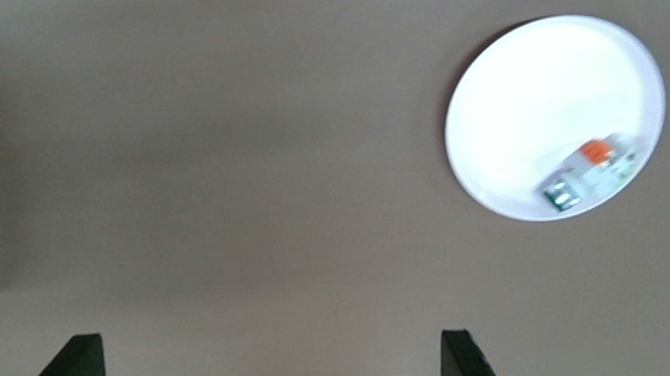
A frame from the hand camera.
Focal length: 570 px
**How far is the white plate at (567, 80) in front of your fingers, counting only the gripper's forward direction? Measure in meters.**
Around 0.34 m

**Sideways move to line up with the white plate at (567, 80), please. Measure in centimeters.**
Right by 24 cm

